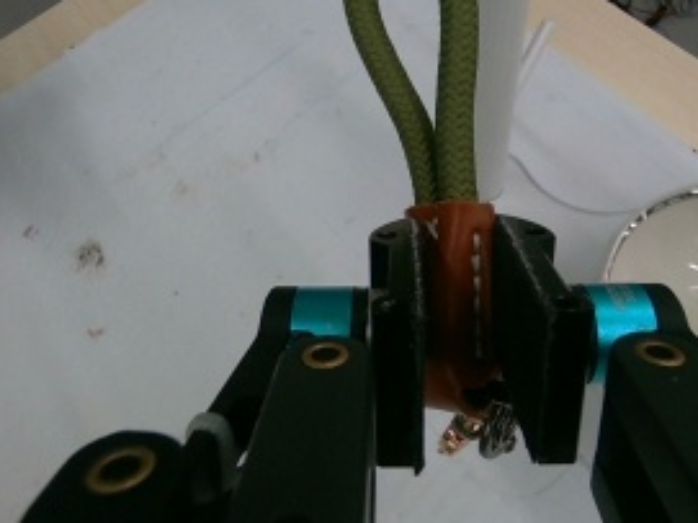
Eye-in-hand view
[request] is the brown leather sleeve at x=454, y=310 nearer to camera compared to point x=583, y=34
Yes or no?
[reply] Yes
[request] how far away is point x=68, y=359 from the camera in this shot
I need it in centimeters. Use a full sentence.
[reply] The distance between the lens and point x=68, y=359 is 35.6 cm.
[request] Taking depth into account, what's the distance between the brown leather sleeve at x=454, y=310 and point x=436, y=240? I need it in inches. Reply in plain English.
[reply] Straight-line distance, the brown leather sleeve at x=454, y=310 to point x=436, y=240: 0.5 in.
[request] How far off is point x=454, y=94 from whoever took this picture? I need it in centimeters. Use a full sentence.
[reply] The range from the camera to point x=454, y=94 is 10.2 cm.
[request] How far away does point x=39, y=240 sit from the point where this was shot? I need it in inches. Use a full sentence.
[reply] From the lens, point x=39, y=240 is about 15.5 in away.
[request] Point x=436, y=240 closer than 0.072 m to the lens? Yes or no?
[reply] No
